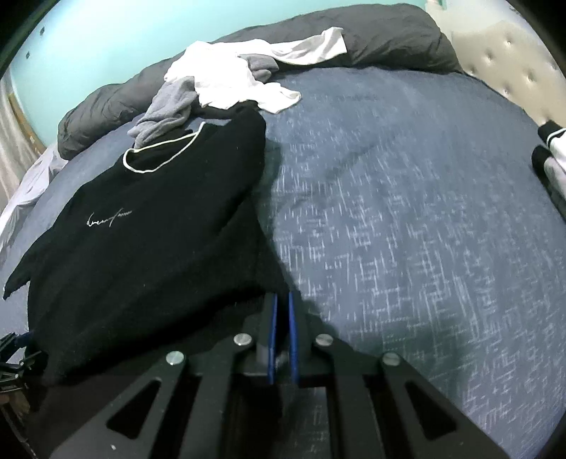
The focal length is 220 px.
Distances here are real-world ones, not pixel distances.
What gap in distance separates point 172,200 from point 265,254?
0.382 feet

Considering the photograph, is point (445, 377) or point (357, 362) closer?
point (357, 362)

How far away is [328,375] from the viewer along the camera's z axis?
0.203ft

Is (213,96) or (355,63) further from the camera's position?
(355,63)

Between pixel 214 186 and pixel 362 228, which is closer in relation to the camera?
pixel 362 228

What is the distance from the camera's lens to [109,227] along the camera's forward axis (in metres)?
0.194

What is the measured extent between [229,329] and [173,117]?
1.440 feet

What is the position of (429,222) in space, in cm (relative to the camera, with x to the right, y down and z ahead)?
(12.0, -1.6, 14.7)

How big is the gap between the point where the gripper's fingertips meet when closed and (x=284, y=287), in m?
0.009

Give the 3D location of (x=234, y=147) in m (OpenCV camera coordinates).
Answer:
(-0.052, -0.105, 0.219)

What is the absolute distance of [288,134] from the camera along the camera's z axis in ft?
0.858

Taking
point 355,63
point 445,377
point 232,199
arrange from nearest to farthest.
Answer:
point 445,377
point 232,199
point 355,63

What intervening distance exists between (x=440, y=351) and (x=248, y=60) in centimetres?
67.0

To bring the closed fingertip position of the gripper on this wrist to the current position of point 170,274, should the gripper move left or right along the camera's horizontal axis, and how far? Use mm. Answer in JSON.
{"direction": "left", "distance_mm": 79}

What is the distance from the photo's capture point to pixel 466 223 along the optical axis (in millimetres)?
138

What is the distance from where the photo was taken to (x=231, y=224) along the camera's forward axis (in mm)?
156

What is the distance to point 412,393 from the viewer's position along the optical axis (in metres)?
0.048

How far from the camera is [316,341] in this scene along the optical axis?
0.076 metres

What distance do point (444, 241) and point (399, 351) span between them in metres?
0.092

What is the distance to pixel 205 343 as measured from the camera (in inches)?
4.73

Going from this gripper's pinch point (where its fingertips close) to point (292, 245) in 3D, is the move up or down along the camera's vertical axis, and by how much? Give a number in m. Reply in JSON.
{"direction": "up", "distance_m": 0.034}

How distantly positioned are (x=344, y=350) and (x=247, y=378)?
3.5 cm

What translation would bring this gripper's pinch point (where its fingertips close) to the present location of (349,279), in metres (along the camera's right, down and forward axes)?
(0.043, -0.012, 0.009)

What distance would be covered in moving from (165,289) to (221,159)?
148 millimetres

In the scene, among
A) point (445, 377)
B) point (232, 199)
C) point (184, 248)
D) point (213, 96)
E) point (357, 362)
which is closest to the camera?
point (357, 362)

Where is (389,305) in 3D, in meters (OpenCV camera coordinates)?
(0.067, 0.040, 0.121)

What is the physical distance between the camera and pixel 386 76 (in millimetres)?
413
